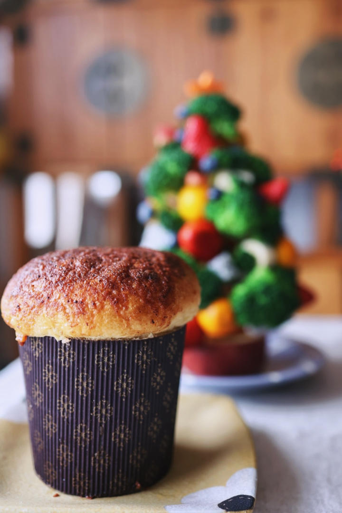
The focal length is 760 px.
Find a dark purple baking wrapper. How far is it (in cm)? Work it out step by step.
Pixel: (101, 411)
Edge pixels: (68, 492), (135, 340)
Span in the image = √((135 - 68)² + (492 - 340)²) = 166 px
Real span ≈ 8.1 cm
Distance from the camera = focal length × real span / span in the image = 760 × 8.1 / 166 = 37.1 cm
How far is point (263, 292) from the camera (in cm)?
49.2
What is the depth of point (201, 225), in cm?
50.3
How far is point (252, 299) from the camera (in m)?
0.491
